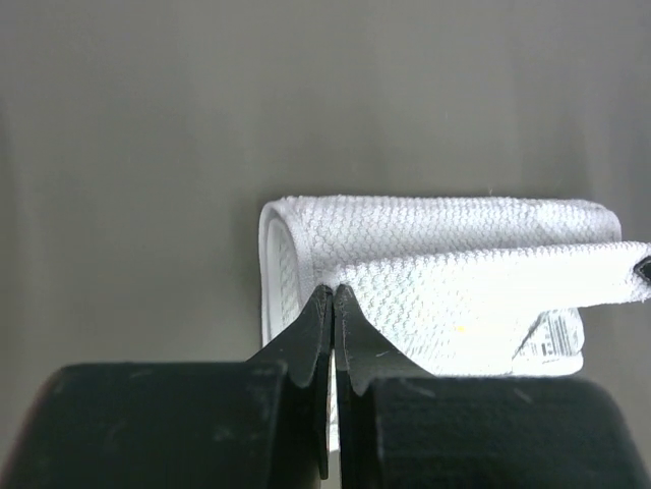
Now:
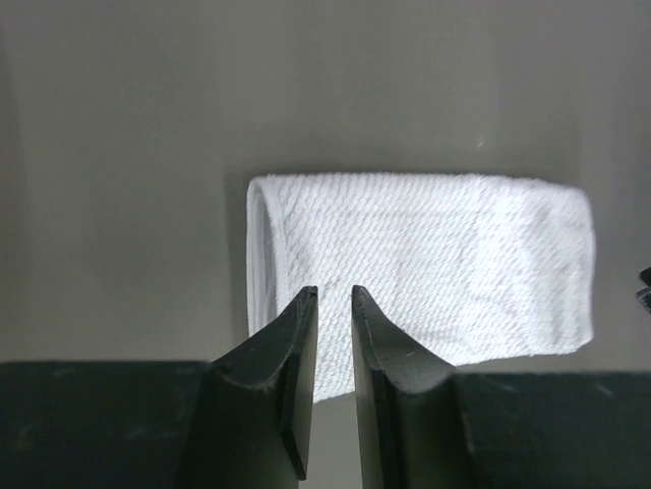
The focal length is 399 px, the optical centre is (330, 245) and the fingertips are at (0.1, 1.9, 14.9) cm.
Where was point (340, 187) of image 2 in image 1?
[356, 209]
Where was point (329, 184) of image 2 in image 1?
[345, 207]
